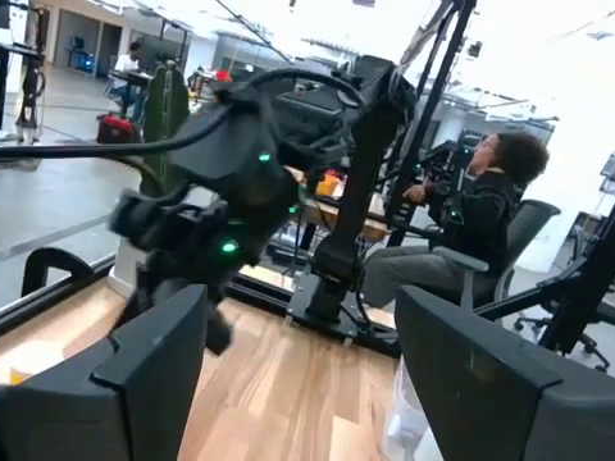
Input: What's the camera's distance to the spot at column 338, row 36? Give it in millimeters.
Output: The camera is 4511 millimeters from the spot at column 338, row 36.
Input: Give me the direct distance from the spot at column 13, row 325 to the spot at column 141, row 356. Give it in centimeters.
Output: Roughly 55.1 centimeters.
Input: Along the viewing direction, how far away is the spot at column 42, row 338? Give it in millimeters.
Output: Approximately 488 millimeters.
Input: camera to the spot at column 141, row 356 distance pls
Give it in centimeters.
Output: It's about 6.4 centimeters away.
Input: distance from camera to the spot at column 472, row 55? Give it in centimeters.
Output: About 456.4 centimeters.
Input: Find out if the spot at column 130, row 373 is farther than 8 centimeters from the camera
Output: no
